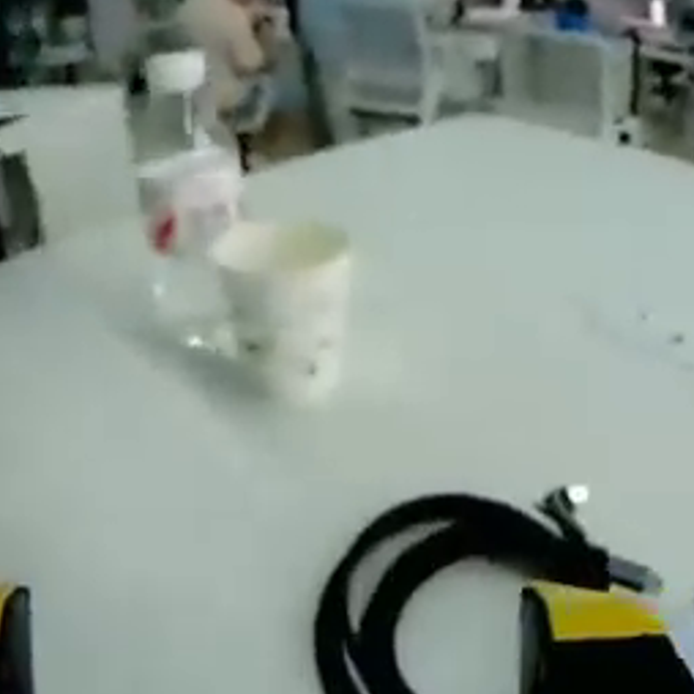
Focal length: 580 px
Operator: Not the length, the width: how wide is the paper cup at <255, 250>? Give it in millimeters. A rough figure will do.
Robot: about 56 mm
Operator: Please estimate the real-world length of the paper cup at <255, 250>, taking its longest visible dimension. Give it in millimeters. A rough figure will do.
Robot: about 90 mm
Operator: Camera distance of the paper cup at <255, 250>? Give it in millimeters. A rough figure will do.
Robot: about 299 mm
